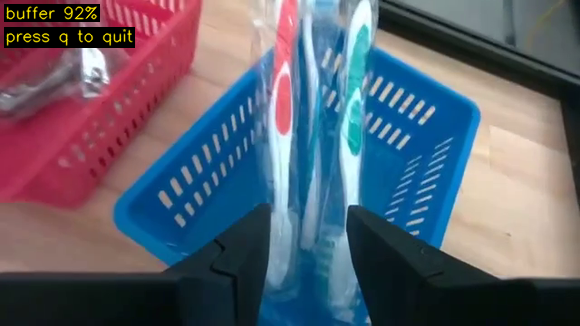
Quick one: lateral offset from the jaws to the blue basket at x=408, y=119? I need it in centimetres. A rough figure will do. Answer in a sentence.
Seen from the wrist camera, the blue basket at x=408, y=119 is offset from the fingertips by 6cm to the right.
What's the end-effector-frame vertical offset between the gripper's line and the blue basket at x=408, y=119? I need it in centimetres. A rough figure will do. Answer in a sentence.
In the gripper's own frame, the blue basket at x=408, y=119's up/down displacement from the approach line is 2cm up.
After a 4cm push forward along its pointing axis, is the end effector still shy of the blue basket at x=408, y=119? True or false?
True.
